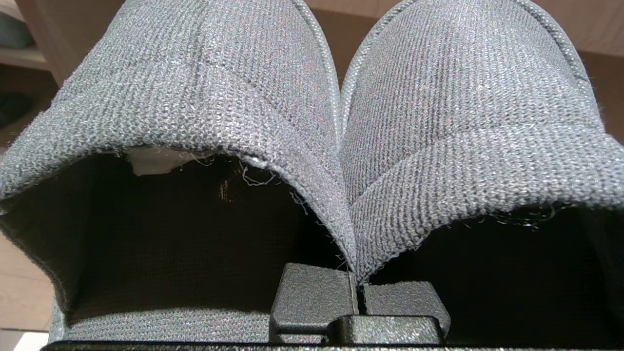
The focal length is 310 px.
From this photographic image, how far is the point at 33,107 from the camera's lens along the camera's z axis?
95.7 cm

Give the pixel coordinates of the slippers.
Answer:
(204, 87)
